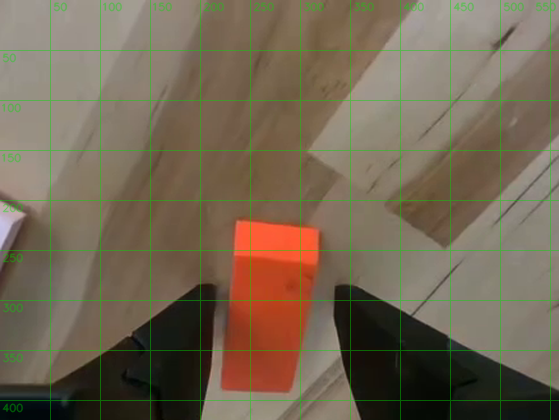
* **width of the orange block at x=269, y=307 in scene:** 20 mm.
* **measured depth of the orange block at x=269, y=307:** 100 mm.
